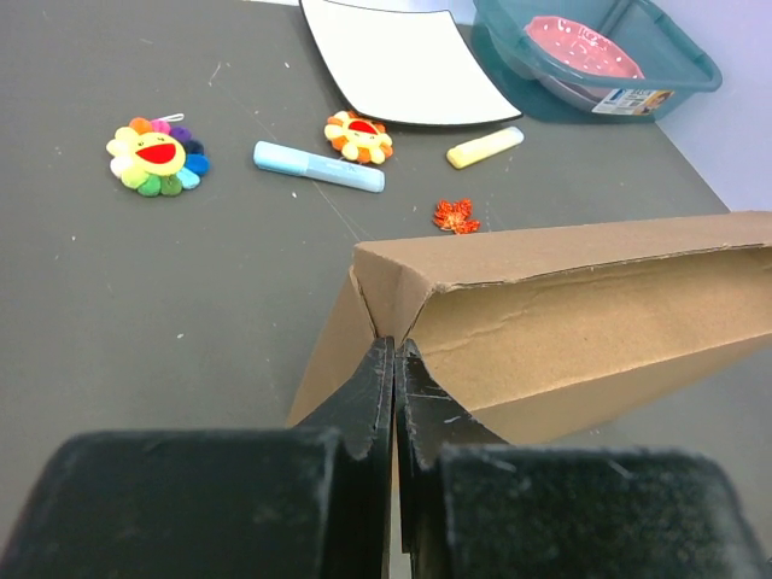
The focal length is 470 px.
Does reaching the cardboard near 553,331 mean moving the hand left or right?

right

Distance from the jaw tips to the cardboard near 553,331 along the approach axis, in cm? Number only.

3.5

